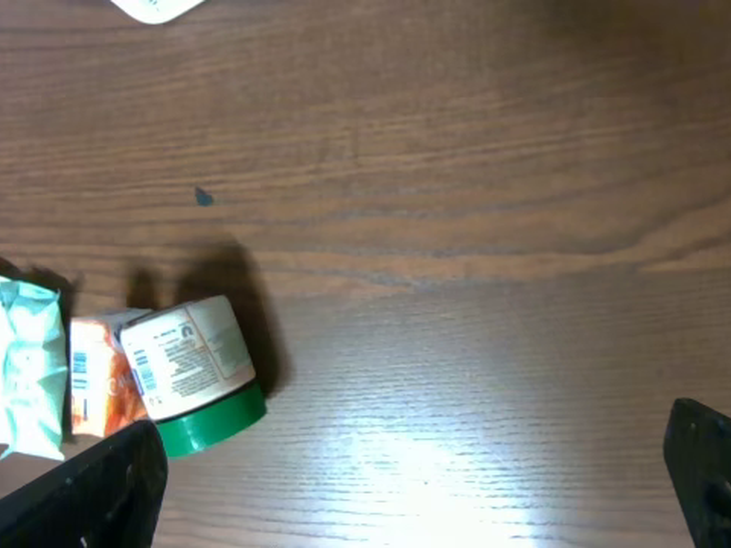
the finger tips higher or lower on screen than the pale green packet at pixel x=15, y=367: Lower.
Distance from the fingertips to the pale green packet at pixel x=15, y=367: 15 in.
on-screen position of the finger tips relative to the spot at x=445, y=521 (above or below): Above.
